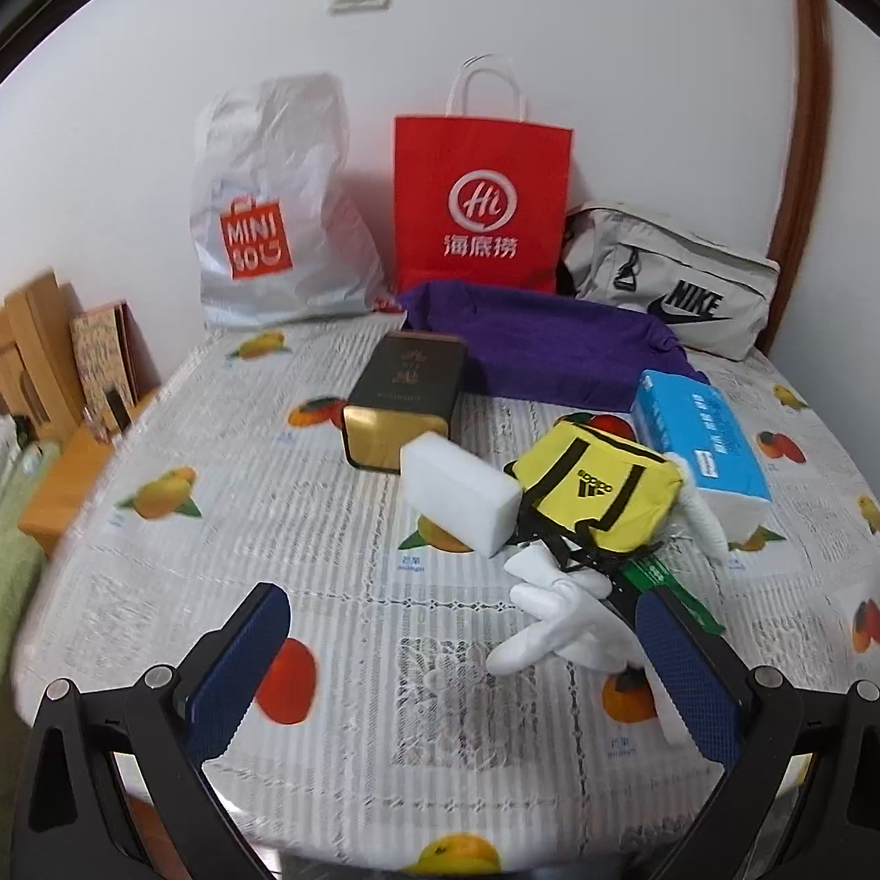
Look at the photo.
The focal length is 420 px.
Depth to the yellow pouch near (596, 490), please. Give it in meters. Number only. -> 0.259
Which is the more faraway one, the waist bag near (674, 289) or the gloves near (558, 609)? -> waist bag
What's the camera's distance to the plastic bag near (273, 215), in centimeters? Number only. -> 36.9
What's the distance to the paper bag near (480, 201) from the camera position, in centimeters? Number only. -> 45.9
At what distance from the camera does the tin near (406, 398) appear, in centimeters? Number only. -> 29.1
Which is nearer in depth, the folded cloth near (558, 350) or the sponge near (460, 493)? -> sponge
